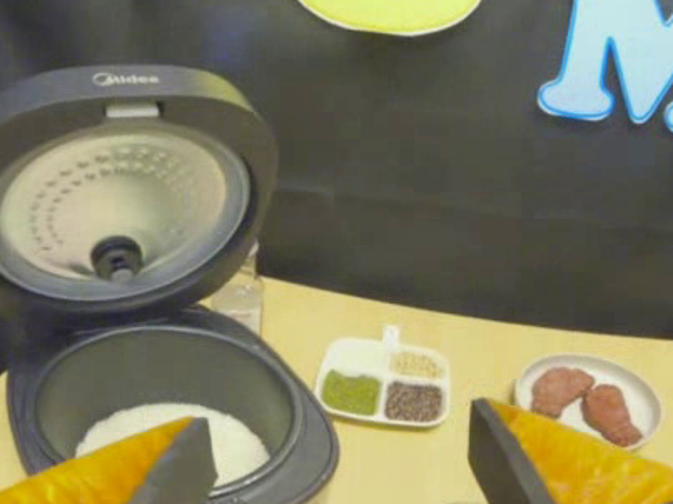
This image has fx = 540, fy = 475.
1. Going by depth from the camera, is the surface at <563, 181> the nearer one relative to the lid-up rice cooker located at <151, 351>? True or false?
false
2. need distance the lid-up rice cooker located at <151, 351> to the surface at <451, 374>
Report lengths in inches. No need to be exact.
16
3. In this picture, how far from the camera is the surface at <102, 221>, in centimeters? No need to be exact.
38
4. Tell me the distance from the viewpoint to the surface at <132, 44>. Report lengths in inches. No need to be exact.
30
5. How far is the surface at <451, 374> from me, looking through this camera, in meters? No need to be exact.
0.71
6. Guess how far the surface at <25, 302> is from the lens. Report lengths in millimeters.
383
